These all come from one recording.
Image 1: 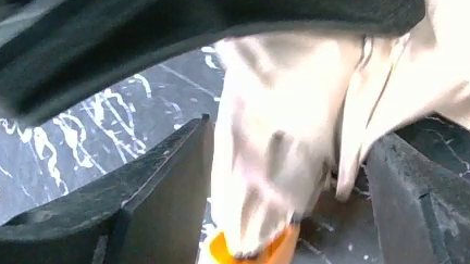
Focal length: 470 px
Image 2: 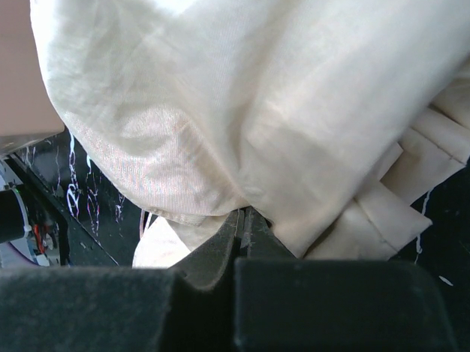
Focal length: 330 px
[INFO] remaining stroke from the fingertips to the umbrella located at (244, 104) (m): 0.010
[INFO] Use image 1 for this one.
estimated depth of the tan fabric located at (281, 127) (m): 0.141
